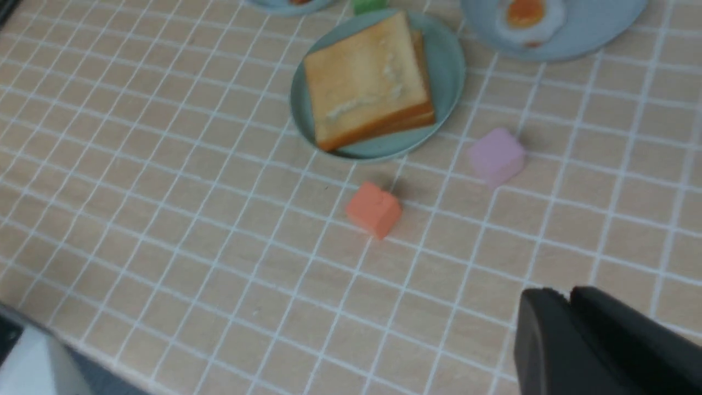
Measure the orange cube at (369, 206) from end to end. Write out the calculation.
True size: about 4.6 cm
Edges: (353, 195), (394, 223)
Apparent size = sqrt((394 - 353)^2 + (223 - 195)^2) = 50 px
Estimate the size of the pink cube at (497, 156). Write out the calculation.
True size: about 4.4 cm
Edges: (476, 172), (518, 141)
Apparent size = sqrt((518 - 476)^2 + (172 - 141)^2) = 52 px
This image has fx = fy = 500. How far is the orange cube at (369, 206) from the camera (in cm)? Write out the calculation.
Depth = focal length * true size / apparent size = 500 * 4.6 / 50 = 46.0 cm
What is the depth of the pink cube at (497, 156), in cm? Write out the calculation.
Depth = focal length * true size / apparent size = 500 * 4.4 / 52 = 42.3 cm
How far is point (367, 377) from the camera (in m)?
0.427
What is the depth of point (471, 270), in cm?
44.0
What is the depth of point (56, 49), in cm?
71.7
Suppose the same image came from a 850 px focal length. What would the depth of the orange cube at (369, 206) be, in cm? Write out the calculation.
Depth = focal length * true size / apparent size = 850 * 4.6 / 50 = 78.2 cm
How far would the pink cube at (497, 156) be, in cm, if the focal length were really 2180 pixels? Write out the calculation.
Depth = focal length * true size / apparent size = 2180 * 4.4 / 52 = 184.5 cm
